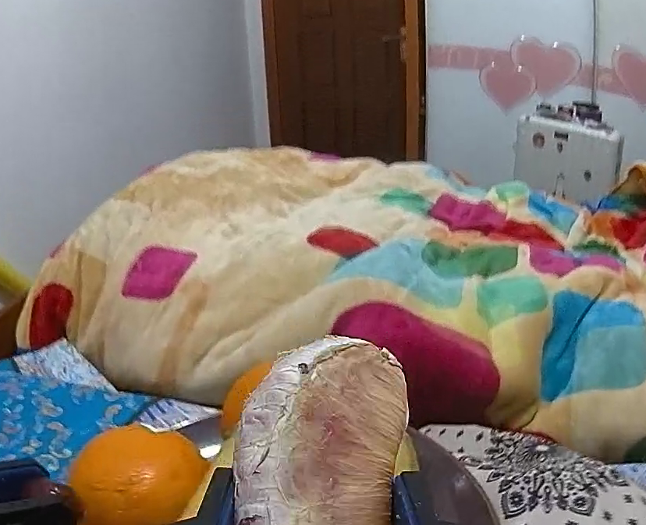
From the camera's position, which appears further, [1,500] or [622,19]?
[622,19]

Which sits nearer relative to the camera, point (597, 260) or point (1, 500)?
point (1, 500)

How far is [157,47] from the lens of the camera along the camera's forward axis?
6.163 feet

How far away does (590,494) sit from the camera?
0.633ft

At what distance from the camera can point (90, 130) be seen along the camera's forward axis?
5.153 ft

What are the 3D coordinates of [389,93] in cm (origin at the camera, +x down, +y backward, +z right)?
(-92.2, -247.5, 35.1)

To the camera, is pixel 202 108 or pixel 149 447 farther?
pixel 202 108

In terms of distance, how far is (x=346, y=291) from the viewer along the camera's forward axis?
444 millimetres

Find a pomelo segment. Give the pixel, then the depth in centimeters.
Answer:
[328,512], 10.0 centimeters

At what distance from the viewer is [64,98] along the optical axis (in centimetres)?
142.5

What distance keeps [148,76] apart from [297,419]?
206.1 cm

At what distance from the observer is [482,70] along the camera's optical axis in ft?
5.825

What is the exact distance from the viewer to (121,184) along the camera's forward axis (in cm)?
176.7

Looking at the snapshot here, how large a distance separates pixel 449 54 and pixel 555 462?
1.892m

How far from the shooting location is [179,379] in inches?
18.42

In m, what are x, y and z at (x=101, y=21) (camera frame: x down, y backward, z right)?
(-0.957, -1.527, -0.803)

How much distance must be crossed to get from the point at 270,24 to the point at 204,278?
243.9 centimetres

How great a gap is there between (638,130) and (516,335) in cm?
170.1
